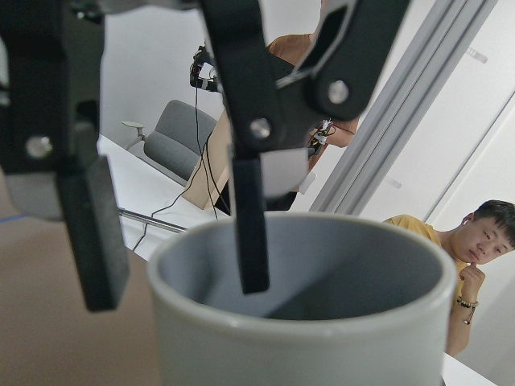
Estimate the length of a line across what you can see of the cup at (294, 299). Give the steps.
Actual size ~ 8.2 cm
Edge pixels: (154, 299), (451, 299)
Apparent size = 451 - 154 = 297 px
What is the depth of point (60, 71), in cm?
7.8
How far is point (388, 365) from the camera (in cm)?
8.9
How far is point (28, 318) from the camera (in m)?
0.41
